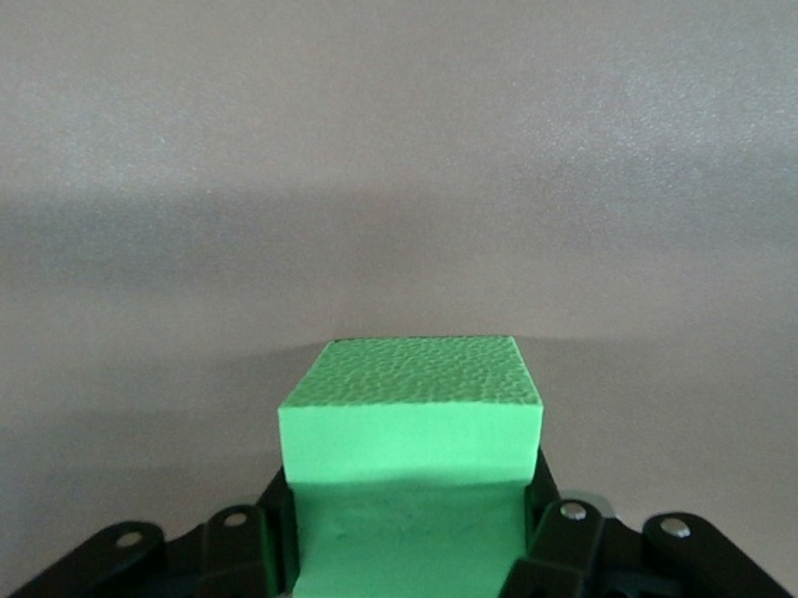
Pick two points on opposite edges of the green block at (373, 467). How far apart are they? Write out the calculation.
Real size ≈ 5.7 cm
Opposite edges: (285, 467), (534, 467)
Size in pixels = 534 - 285 = 249 px
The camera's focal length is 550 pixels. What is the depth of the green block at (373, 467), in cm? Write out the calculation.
Depth = focal length * real size / size in pixels = 550 * 5.7 / 249 = 12.6 cm
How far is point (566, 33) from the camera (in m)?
0.168
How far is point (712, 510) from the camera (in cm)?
19.2
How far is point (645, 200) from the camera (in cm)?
17.6
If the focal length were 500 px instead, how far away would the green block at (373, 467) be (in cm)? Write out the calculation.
Depth = focal length * real size / size in pixels = 500 * 5.7 / 249 = 11.4 cm
